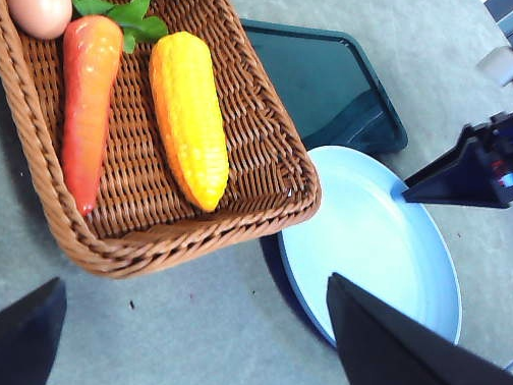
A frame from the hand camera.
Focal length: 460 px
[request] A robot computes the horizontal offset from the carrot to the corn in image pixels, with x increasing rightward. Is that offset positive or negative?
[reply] positive
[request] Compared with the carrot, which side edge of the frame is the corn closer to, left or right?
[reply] right
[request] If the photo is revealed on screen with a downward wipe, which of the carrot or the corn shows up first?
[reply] the carrot
